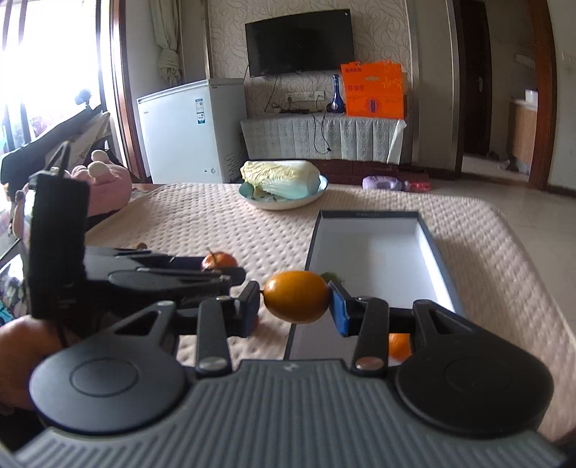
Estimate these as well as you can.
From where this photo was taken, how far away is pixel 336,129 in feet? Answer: Roughly 5.8 ft.
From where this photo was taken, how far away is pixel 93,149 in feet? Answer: Roughly 3.8 ft.
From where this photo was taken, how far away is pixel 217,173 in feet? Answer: Roughly 6.7 ft.
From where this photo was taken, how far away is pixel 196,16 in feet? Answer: Roughly 6.6 ft.
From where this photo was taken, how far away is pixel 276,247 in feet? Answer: Roughly 1.4 ft.
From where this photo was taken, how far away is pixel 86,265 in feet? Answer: Roughly 0.4 ft.
